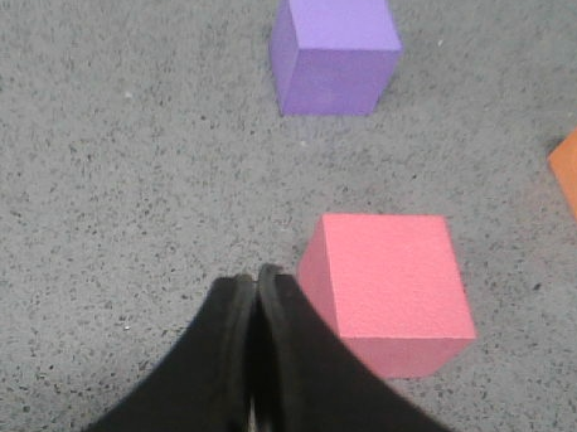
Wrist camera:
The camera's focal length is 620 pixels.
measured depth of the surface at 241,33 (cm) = 41.9
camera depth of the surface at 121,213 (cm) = 33.1
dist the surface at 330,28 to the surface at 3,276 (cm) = 22.0
